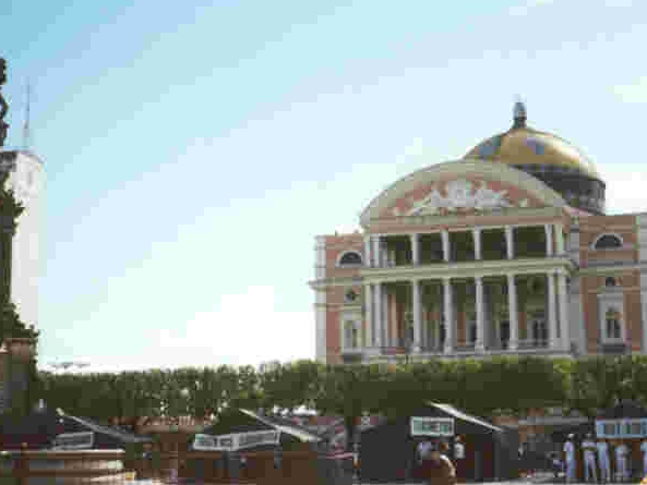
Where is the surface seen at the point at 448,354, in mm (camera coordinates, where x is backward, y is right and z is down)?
(-63904, 8184, 7331)

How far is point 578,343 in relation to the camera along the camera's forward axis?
67.8 m

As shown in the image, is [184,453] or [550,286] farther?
[550,286]

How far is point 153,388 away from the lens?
49317 millimetres

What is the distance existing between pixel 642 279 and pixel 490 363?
24389 mm

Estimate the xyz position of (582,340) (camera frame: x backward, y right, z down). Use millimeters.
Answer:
(-68171, 17962, 6824)

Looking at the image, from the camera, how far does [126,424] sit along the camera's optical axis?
1976 inches

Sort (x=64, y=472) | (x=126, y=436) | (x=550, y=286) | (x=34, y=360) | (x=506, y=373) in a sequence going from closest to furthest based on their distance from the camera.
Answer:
(x=64, y=472) → (x=34, y=360) → (x=126, y=436) → (x=506, y=373) → (x=550, y=286)

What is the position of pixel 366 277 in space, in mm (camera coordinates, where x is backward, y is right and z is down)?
(-68696, 2984, 2450)

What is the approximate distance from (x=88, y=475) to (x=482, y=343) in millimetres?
48325

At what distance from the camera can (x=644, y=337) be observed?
2632 inches

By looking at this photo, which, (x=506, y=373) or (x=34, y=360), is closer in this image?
(x=34, y=360)

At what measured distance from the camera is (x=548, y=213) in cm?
6607

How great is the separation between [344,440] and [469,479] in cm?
1804

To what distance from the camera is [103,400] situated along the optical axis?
48.4m

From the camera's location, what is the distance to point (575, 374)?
48.6 meters

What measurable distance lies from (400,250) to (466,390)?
27524mm

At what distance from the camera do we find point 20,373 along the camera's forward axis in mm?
21037

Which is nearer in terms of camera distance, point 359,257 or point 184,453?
point 184,453

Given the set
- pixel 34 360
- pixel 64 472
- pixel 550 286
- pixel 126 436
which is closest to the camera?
pixel 64 472

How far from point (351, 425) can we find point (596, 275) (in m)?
26.7

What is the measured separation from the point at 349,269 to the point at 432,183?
375 inches

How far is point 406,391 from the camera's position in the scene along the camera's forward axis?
47671 mm
